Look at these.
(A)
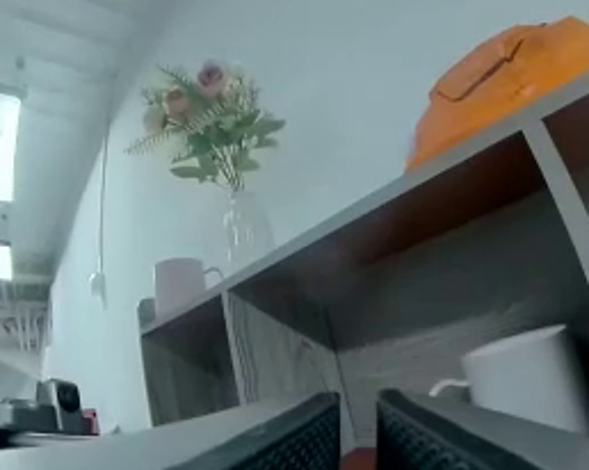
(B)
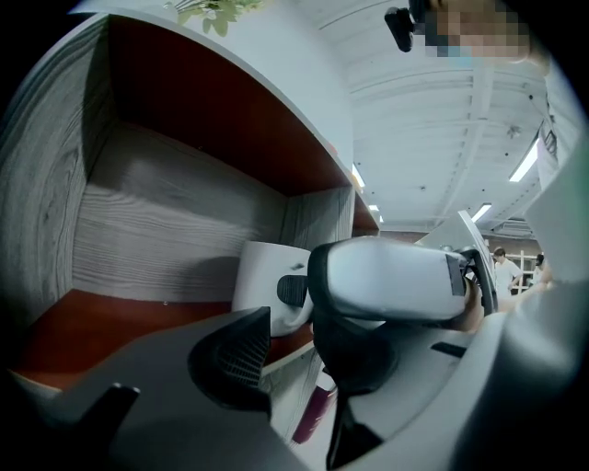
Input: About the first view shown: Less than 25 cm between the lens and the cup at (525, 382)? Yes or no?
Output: Yes.
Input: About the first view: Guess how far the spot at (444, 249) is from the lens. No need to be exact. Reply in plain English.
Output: Measured from the camera, the spot at (444, 249) is 31 cm away.
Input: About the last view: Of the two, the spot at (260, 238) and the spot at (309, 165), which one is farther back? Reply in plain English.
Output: Between the spot at (260, 238) and the spot at (309, 165), the greater distance from the camera belongs to the spot at (260, 238).
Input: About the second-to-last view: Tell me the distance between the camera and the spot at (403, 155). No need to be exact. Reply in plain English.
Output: The image puts the spot at (403, 155) at a depth of 36 cm.
